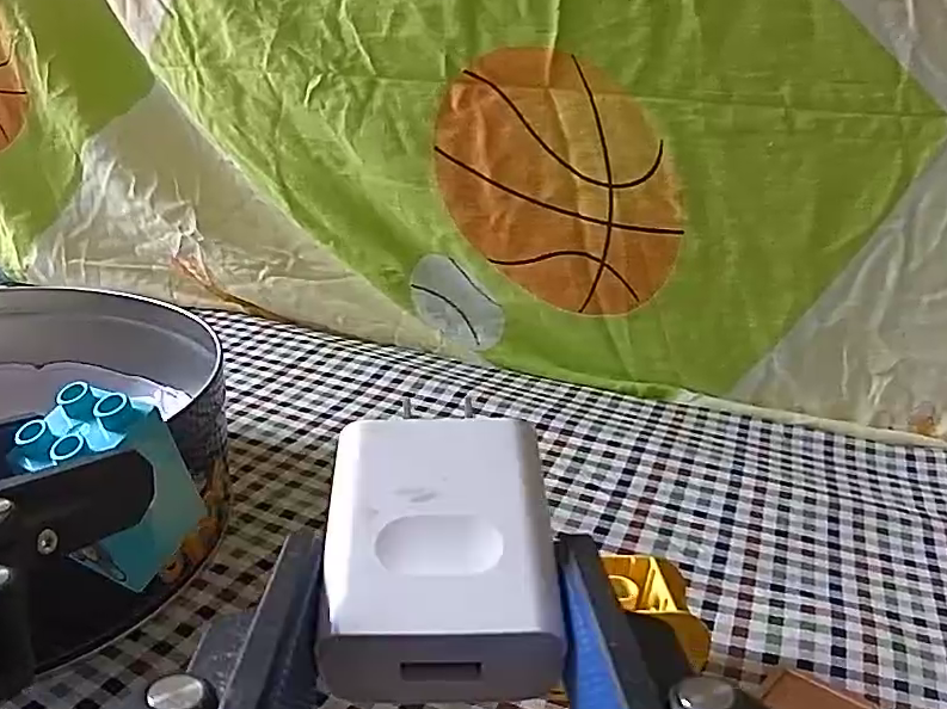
So how far away from us is the white charger block near <442, 579> in this picture?
1: 21.3cm 2: 5.3cm 3: 10.6cm
3
In this image, is the white charger block near <442, 579> narrower than 7cm?
1: No 2: Yes
2
